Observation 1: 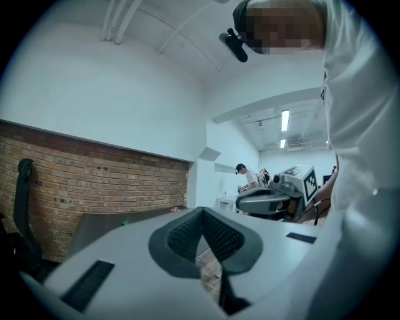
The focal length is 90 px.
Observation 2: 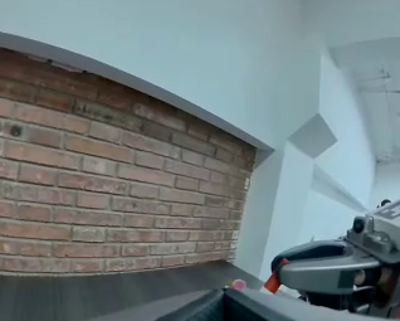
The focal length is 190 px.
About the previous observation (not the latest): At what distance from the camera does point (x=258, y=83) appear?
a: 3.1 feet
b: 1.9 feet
a
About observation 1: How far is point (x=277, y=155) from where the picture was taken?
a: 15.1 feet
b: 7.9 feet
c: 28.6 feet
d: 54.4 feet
a
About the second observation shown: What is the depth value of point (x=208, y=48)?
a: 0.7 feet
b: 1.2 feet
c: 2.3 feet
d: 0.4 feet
c
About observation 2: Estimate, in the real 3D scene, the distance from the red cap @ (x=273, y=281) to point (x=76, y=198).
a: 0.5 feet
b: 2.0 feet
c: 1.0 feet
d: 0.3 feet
b
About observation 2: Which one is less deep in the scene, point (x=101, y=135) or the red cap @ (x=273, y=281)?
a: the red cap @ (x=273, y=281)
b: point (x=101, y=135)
a
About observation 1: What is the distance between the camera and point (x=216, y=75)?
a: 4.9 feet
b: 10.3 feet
a
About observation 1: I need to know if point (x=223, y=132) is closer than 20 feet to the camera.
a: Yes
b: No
a
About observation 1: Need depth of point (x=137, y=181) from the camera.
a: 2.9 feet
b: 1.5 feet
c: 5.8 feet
a
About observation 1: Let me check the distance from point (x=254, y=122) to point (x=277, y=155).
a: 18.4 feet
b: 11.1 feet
b
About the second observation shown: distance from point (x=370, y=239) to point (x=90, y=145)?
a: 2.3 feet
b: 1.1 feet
a
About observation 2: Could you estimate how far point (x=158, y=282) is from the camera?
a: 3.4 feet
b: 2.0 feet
b
